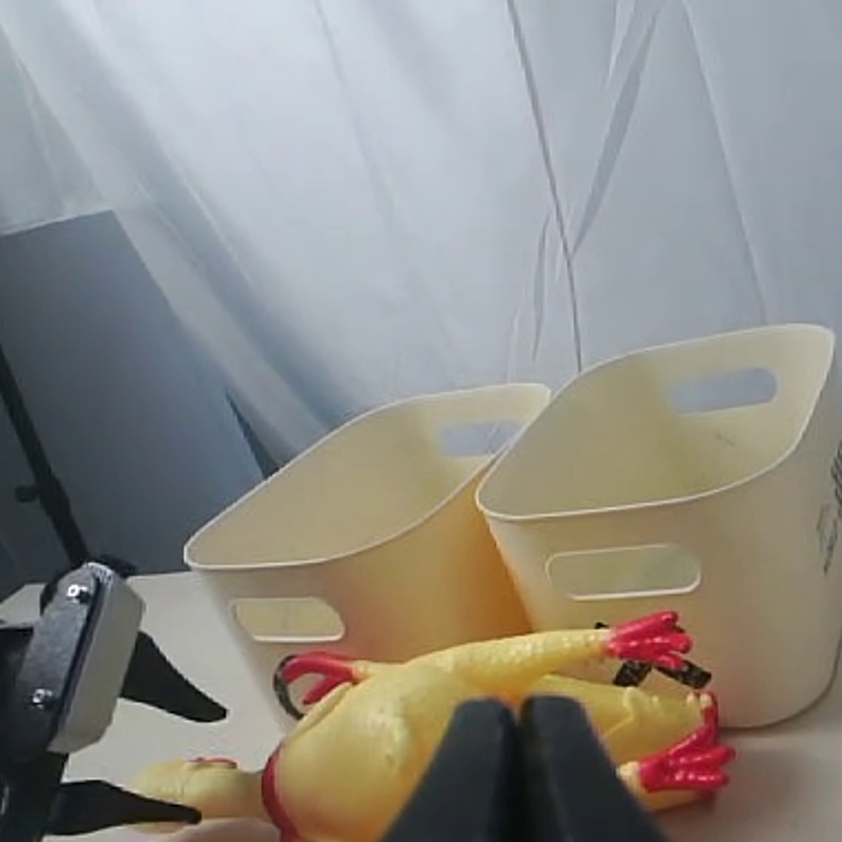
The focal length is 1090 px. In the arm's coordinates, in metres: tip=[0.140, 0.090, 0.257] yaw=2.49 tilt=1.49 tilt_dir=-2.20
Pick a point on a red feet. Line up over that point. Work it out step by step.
Red feet: at (650, 641)
Where the gripper would land: below the picture
Error right in the picture: about 0.005 m
Error up in the picture: about 0.290 m
Picture right, in the arm's axes = (cos(yaw), sin(yaw)) = (cos(2.49), sin(2.49)) = (-0.795, 0.606)
Picture up, in the arm's axes = (-sin(yaw), cos(yaw)) = (-0.606, -0.795)
Move = error right * picture right + error up * picture up = 0.005 * (-0.795, 0.606) + 0.290 * (-0.606, -0.795) = (-0.180, -0.228) m
Target = tip + move = (0.140, 0.090) + (-0.180, -0.228) = (-0.040, -0.138) m
Distance to move = sqrt((-0.180)^2 + (-0.228)^2) = 0.290 m
Lined up before moving (within 0.02 m)? 0.290 >= 0.02, so no
